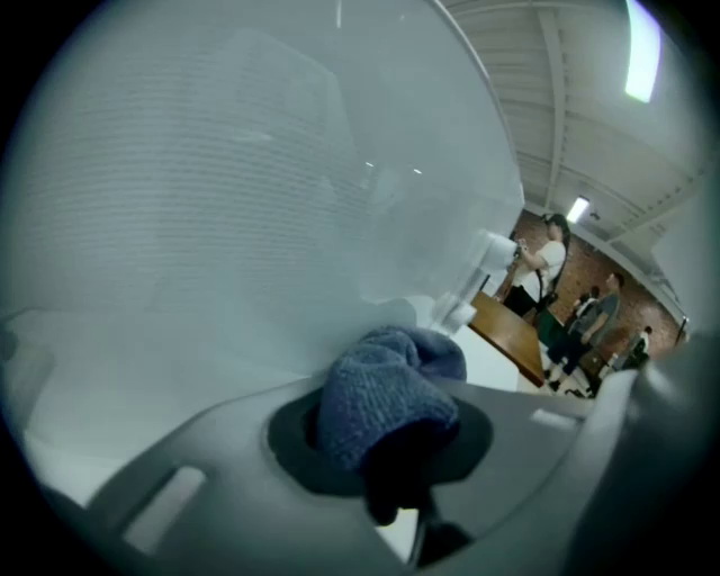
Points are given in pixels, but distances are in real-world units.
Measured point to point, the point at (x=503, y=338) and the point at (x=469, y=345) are 27.3 centimetres apart.
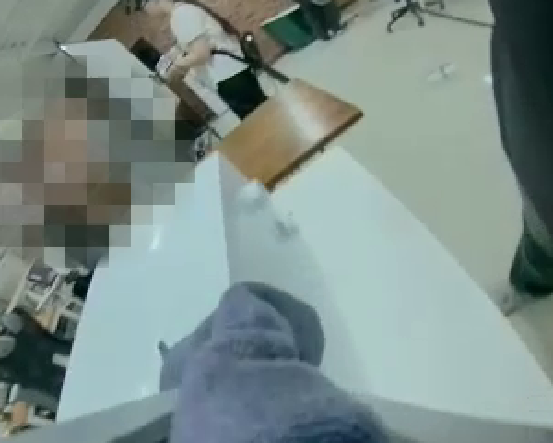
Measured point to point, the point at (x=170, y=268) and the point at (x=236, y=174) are 17.1 centimetres apart.
